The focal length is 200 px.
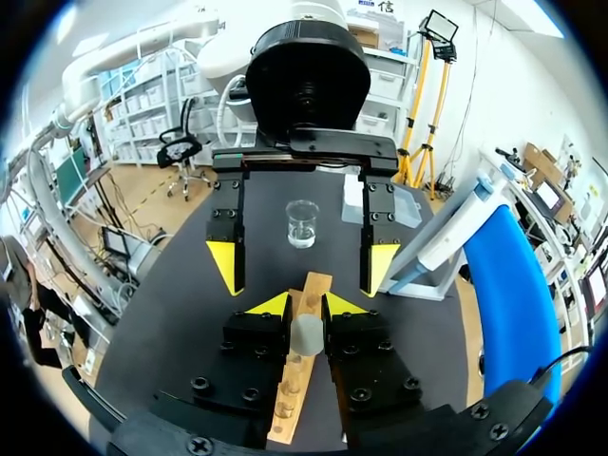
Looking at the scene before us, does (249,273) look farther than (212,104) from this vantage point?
No

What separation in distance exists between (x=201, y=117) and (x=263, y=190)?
6.005 feet

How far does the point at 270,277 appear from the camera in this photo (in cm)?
36.9

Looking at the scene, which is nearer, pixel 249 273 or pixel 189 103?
pixel 249 273

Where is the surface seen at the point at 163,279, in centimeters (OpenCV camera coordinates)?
(-30.6, 12.4, 33.3)

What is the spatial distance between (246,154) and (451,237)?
0.20 metres

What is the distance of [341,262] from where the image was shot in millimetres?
402

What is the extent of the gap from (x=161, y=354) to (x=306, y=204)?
414 mm

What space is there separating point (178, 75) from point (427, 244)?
8.331 feet

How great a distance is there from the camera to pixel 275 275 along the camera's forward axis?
37.4 cm

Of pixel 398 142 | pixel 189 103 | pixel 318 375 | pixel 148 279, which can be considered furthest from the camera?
pixel 398 142

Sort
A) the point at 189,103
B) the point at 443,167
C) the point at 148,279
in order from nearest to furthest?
the point at 148,279 → the point at 189,103 → the point at 443,167

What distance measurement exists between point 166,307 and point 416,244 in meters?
0.46

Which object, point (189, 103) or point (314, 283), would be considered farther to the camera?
point (189, 103)

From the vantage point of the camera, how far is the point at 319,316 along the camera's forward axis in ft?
0.76

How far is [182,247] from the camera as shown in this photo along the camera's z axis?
40.3 cm

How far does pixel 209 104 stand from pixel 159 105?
2.238 ft

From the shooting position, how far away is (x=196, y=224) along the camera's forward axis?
45.9 cm

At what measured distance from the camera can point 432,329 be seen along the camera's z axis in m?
0.28

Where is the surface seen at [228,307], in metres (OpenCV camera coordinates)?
(-0.141, 0.153, 0.314)

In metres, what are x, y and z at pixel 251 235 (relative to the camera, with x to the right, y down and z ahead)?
(-0.130, 0.031, 0.448)

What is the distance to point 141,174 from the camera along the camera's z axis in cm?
221.2

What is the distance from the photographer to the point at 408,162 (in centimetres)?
150.2
